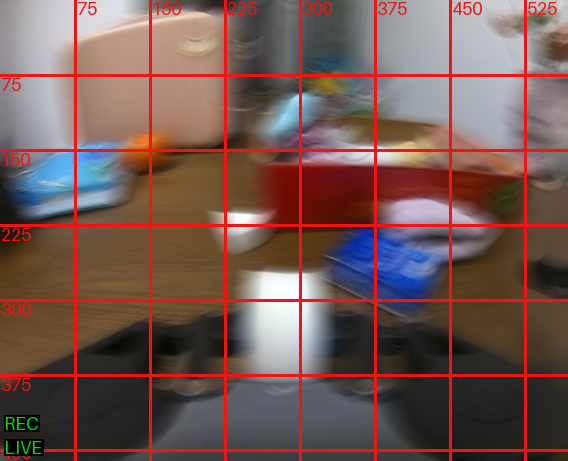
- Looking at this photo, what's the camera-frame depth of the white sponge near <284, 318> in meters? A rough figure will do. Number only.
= 0.11
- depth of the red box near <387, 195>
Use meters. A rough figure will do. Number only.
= 0.27
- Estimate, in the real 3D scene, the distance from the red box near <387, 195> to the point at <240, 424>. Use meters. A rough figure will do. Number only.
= 0.26
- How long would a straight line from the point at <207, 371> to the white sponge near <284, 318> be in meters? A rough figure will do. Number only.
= 0.04
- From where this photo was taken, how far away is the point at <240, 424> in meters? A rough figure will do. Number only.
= 0.05
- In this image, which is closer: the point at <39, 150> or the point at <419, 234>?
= point at <419, 234>
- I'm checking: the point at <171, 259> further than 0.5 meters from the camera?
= No.
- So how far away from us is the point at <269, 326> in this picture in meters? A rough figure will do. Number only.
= 0.10
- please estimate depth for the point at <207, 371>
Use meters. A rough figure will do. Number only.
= 0.07
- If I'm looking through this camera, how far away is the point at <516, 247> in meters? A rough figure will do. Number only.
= 0.27
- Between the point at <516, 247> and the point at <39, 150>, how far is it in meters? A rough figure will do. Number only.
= 3.73
